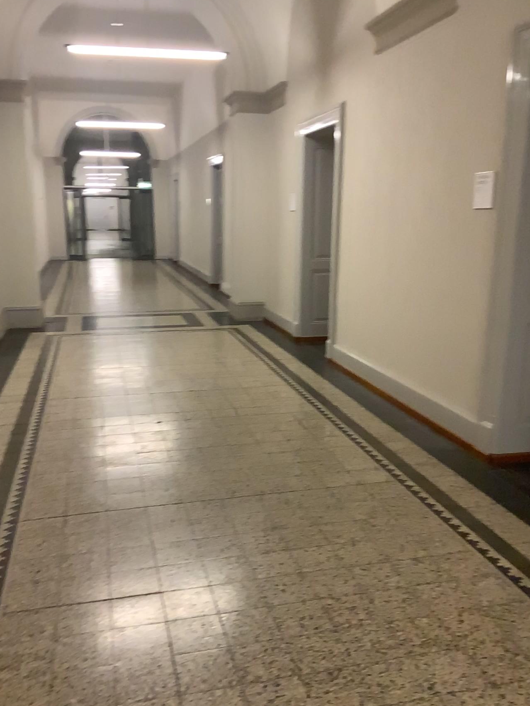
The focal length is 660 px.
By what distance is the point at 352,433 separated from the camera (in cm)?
459

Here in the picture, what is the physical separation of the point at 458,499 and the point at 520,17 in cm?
271

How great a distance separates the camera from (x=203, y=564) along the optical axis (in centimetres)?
288

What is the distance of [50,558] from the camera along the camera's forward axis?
2.91 m

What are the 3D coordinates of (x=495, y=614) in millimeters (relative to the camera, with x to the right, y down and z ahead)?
(890, 1009, 2540)

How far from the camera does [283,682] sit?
2.16 metres

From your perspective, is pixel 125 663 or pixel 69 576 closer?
pixel 125 663

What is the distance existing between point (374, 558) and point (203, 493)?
1074 mm

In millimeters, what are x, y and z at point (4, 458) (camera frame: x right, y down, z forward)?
(-1626, 661, 4096)

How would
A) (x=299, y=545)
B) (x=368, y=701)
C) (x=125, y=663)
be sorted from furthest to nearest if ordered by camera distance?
(x=299, y=545), (x=125, y=663), (x=368, y=701)

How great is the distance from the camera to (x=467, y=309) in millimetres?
4393

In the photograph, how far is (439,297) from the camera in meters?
4.68

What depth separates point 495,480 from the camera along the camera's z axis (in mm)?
3788

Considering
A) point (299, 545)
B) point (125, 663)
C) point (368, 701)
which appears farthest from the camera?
point (299, 545)

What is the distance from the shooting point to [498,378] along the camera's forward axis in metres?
3.95

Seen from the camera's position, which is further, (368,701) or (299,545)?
(299,545)

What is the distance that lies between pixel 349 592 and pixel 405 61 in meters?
4.01

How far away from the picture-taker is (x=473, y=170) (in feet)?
13.8

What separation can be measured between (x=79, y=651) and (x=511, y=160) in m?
3.33

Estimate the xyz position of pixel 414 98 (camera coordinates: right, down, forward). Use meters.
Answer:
(1.11, -1.89, 4.90)

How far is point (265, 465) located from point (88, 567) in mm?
1439

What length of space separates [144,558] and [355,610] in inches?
38.0
